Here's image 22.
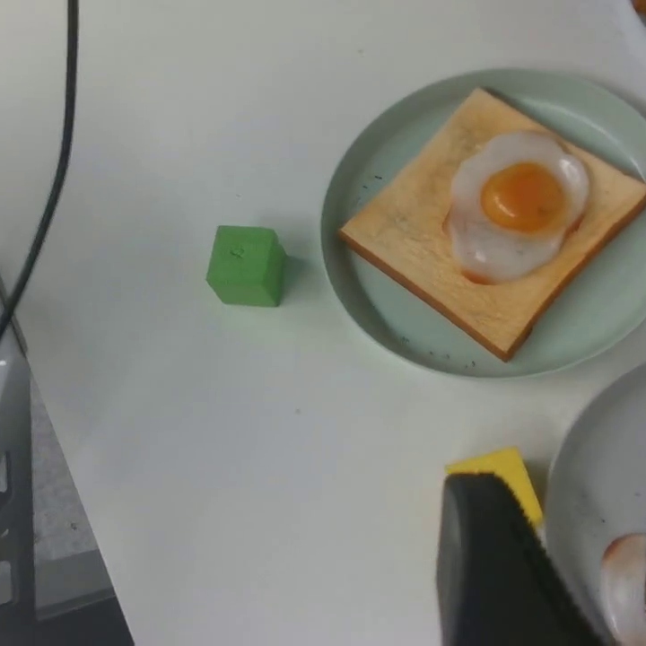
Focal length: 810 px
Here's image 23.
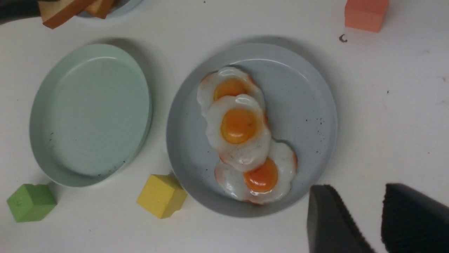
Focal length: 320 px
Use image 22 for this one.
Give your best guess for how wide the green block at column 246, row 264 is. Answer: 4.5 cm
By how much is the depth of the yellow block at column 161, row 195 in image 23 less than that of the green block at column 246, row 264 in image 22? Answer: 11.5 cm
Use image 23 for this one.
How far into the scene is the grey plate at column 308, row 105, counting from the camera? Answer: 33.1 cm
